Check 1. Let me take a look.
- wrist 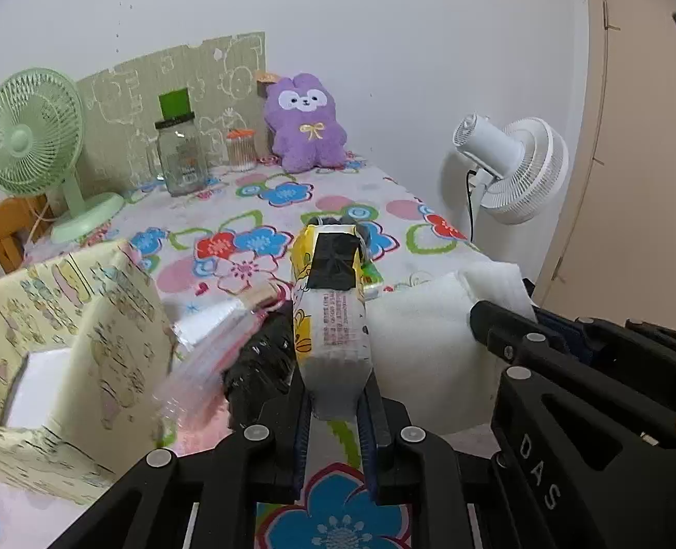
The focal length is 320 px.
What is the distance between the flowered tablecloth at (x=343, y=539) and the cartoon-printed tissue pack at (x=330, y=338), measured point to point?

about 12.3 centimeters

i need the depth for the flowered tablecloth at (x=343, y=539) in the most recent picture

about 12.4 centimeters

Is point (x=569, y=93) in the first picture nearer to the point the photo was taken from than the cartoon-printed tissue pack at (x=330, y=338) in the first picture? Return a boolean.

false

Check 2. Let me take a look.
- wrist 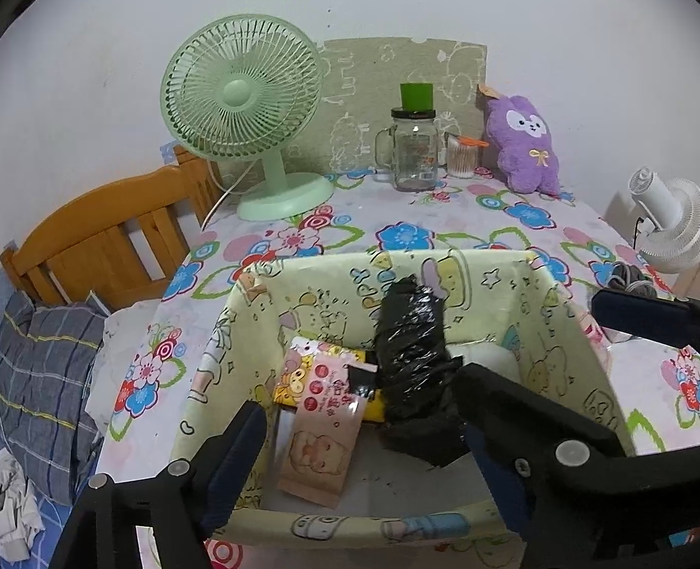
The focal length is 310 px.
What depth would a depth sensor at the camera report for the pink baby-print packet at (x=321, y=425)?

about 16.8 centimeters

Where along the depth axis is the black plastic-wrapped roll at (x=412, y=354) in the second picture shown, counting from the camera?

about 16.6 centimeters

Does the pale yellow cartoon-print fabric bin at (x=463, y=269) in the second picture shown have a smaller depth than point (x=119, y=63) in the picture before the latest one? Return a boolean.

true

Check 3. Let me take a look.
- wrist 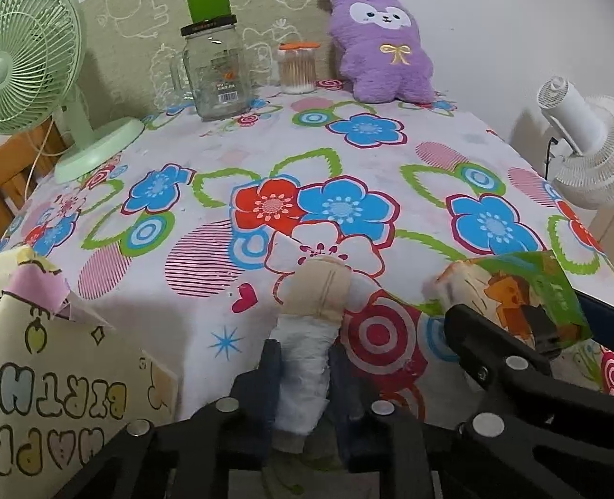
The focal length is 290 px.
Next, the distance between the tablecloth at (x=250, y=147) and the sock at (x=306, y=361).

about 23.0 centimeters

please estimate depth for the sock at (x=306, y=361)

about 10.7 centimeters

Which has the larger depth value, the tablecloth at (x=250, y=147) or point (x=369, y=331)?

the tablecloth at (x=250, y=147)

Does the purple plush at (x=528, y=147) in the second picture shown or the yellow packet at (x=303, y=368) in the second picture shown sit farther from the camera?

the purple plush

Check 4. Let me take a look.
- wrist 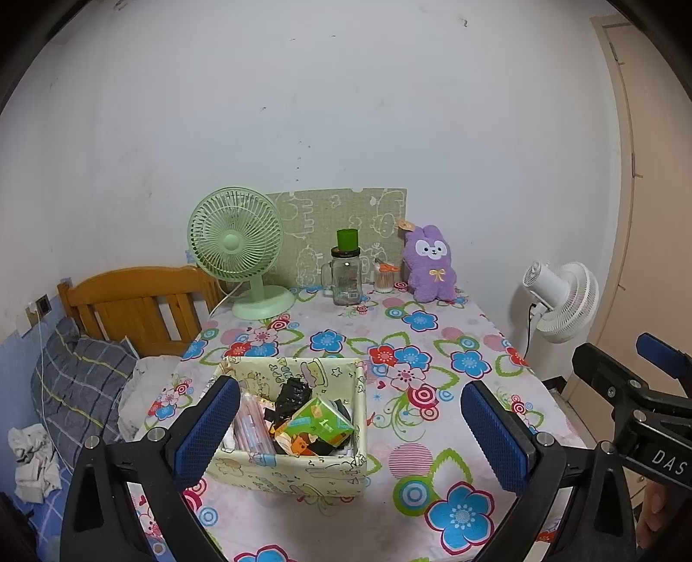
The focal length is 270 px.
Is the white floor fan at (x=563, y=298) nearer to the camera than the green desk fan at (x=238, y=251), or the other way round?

the green desk fan

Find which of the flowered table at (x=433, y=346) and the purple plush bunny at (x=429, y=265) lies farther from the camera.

the purple plush bunny

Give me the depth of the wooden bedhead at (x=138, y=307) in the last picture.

about 75.7 centimeters

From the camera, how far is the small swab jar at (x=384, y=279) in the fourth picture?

about 72.4 centimeters

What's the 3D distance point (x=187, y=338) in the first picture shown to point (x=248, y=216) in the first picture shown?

about 22.9 centimeters

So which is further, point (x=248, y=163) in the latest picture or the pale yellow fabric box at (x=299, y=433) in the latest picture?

point (x=248, y=163) in the latest picture

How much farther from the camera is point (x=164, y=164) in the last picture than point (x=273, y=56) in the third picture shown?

21.0 centimeters

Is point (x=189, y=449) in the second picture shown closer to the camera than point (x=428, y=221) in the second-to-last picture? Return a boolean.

true

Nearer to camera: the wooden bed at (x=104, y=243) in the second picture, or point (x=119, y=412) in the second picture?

point (x=119, y=412) in the second picture

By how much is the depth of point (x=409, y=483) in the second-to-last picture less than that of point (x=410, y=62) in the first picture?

56.7 centimeters

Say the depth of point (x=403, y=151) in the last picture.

about 67.0 centimeters

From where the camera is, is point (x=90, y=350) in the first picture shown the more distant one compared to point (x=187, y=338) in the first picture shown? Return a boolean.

false

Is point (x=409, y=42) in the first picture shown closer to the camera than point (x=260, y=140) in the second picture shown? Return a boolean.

false

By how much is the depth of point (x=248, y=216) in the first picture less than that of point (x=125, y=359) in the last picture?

28.6 centimeters

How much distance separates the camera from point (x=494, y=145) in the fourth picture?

about 65.9 centimeters

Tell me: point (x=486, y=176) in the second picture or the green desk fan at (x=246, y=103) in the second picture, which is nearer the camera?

the green desk fan at (x=246, y=103) in the second picture

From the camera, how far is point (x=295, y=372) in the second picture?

about 19.5 centimeters

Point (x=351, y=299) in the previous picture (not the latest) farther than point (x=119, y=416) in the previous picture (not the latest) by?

about 8.0 centimeters

